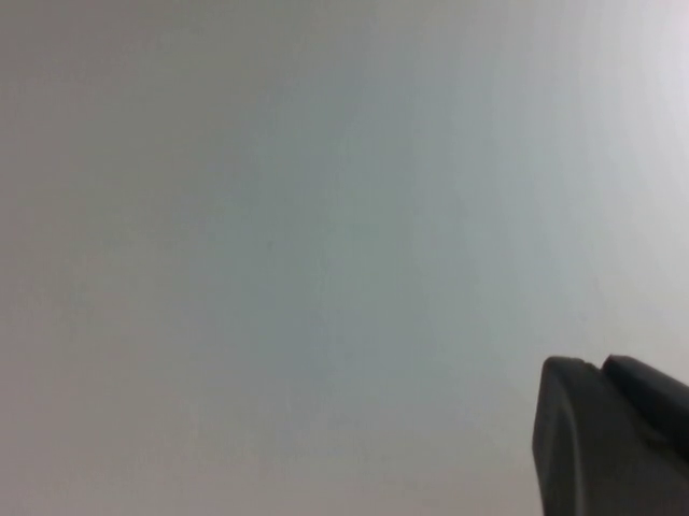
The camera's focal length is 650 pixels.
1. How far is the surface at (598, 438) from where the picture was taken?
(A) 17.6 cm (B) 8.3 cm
B
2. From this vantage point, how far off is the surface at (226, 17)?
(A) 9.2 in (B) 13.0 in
B
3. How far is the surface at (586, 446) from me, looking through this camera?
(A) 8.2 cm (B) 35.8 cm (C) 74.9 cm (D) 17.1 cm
A
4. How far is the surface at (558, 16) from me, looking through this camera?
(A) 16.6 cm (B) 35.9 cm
B
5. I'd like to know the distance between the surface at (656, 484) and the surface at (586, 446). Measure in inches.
0.4 in
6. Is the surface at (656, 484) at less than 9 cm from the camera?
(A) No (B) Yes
B
